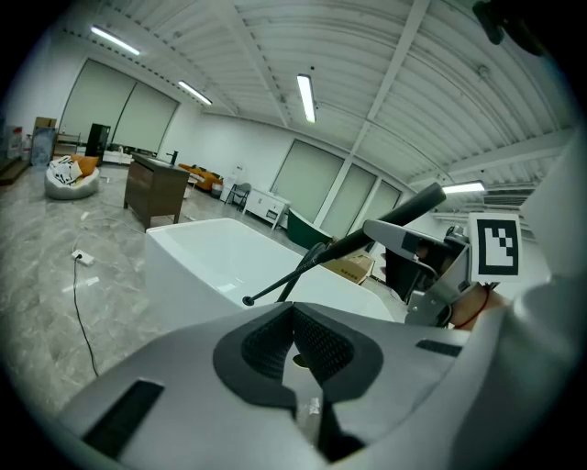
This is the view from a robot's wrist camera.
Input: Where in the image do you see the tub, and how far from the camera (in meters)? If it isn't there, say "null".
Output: (212, 258), 0.96 m
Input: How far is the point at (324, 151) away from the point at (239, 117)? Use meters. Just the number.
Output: 3.18
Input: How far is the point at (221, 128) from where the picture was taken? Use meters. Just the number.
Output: 3.91
